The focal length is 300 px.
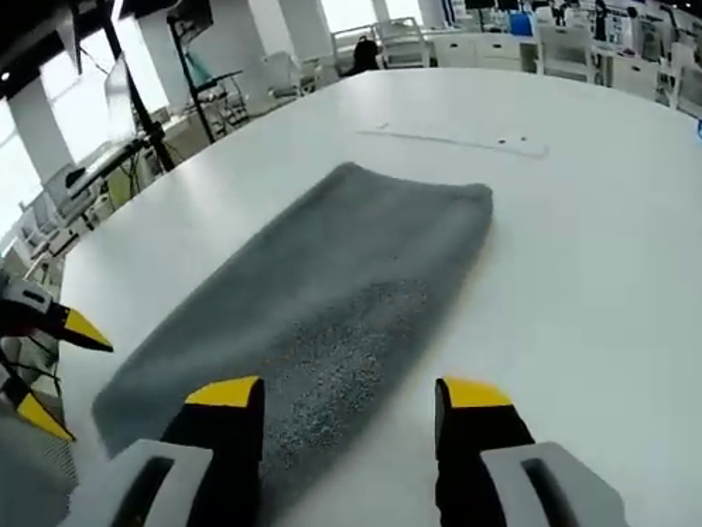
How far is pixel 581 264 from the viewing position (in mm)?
179

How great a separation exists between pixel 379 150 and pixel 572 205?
0.858 feet

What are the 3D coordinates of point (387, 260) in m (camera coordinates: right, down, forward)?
(0.026, -0.002, 0.209)

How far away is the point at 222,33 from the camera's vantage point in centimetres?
332.3

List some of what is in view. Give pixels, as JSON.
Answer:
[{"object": "white worktop", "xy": [609, 257]}]

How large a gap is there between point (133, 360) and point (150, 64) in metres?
4.93

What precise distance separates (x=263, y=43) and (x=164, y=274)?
477.2 cm

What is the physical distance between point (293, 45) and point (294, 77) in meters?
1.19

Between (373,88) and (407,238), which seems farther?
(373,88)

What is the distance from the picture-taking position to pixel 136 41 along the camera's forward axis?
102.71 inches

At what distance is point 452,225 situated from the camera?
0.22 metres

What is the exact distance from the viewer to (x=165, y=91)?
330.4 centimetres

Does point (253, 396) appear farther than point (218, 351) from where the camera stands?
No

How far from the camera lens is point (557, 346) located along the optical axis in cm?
14.6

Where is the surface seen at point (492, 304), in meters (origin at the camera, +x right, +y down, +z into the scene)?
(0.093, 0.028, 0.182)

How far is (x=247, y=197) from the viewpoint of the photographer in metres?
0.39

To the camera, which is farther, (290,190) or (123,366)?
(290,190)

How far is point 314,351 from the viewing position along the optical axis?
167 millimetres
